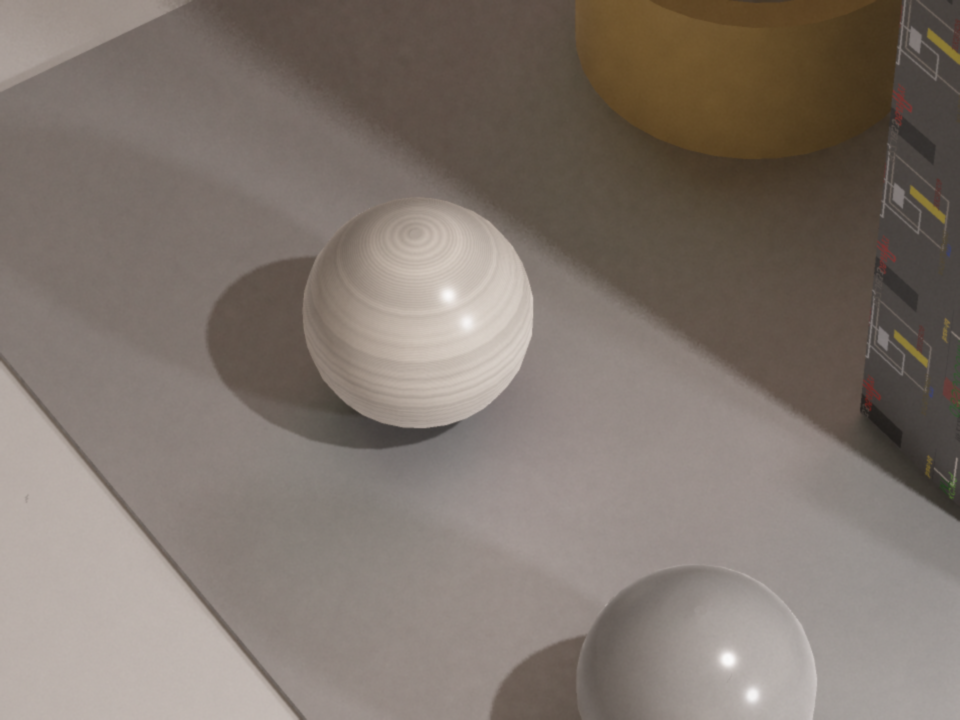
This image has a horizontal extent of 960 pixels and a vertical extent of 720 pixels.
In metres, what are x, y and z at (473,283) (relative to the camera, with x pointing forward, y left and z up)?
(0.943, 0.002, 0.018)

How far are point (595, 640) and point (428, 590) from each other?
0.243 ft

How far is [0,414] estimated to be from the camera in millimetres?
986

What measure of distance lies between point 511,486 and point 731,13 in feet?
0.455

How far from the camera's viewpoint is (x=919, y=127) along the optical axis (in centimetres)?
89.4

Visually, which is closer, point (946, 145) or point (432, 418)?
point (946, 145)

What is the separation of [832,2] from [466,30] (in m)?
0.113

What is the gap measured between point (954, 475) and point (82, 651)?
8.46 inches

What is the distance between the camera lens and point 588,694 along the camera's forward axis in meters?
0.882

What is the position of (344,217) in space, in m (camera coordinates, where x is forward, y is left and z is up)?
(1.027, 0.035, 0.037)

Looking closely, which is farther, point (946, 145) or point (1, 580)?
point (1, 580)

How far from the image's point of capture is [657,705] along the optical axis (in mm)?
868

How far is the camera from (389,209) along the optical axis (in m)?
0.955

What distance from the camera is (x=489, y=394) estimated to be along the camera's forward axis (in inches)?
37.69

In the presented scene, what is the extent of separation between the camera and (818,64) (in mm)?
1018

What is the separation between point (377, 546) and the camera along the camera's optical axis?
95.5cm

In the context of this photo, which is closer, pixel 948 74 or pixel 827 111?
pixel 948 74

